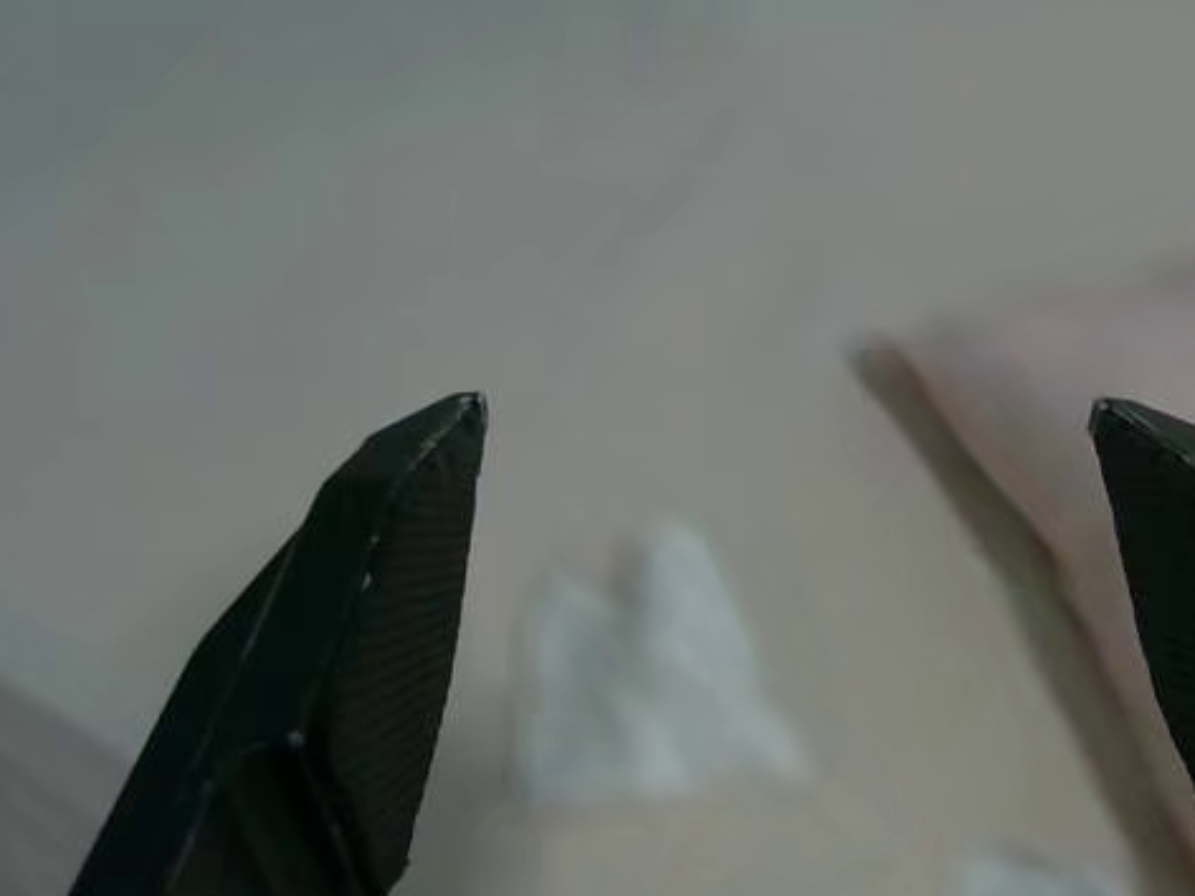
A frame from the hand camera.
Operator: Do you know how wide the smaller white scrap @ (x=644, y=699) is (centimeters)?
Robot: Roughly 7.4 centimeters.
